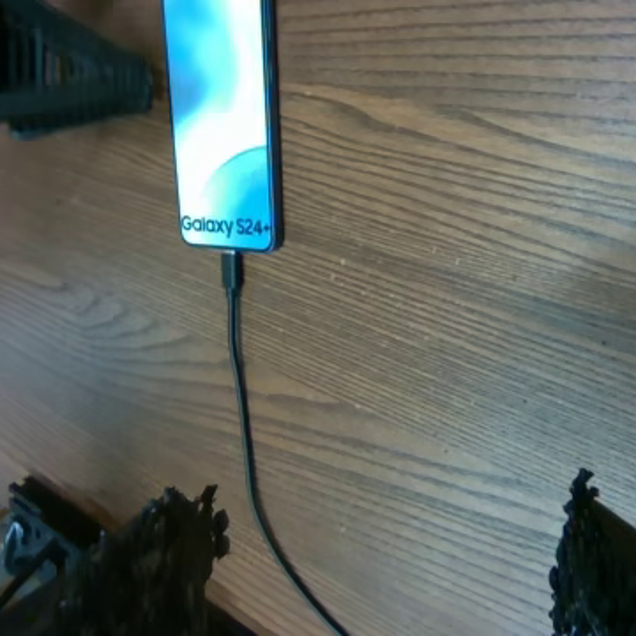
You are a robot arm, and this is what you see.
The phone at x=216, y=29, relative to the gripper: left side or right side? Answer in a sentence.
In this image, the phone at x=216, y=29 sits on the gripper's left.
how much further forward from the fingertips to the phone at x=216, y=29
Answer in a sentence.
Along the gripper's pointing direction, the phone at x=216, y=29 lies ahead of the fingertips by 26.4 centimeters.
